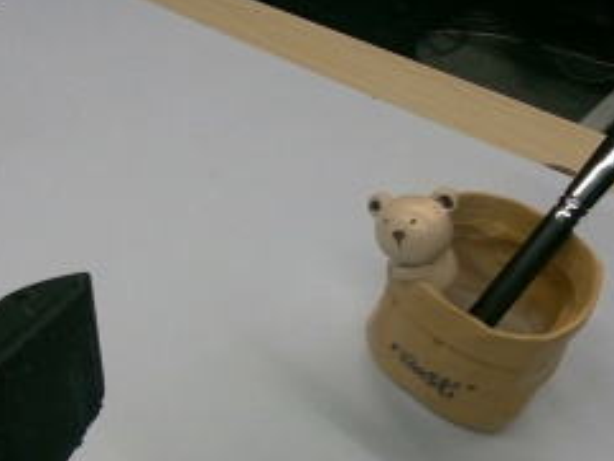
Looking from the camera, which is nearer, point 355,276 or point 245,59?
point 355,276

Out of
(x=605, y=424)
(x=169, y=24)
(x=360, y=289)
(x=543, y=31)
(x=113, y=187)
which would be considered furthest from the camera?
(x=543, y=31)

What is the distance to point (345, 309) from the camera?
11.39 inches

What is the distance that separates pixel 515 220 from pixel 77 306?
0.194 m

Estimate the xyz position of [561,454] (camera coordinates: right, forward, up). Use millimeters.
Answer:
(110, 230, -97)

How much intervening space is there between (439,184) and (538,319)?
134mm

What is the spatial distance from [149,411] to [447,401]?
13.3 centimetres

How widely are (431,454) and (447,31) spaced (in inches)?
76.96

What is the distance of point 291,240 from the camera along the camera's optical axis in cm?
32.6

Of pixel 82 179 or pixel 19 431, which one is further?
pixel 82 179

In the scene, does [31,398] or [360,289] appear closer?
[31,398]

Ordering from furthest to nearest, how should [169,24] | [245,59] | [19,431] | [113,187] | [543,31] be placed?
1. [543,31]
2. [169,24]
3. [245,59]
4. [113,187]
5. [19,431]

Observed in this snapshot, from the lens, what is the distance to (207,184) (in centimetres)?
36.4

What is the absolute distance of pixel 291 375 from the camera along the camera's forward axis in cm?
26.1

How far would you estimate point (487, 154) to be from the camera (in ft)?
1.247

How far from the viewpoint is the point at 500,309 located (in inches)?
8.21

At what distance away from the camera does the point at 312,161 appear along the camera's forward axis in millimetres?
379

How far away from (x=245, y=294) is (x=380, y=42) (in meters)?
1.580

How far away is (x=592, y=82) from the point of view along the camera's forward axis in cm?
172.3

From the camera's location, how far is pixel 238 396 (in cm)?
25.5

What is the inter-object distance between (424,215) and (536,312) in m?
0.095

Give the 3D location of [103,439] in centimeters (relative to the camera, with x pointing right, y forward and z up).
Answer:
(-8.9, 24.0, -9.2)

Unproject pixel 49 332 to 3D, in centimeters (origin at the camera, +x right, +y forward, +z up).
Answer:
(-3.4, 7.4, -1.4)
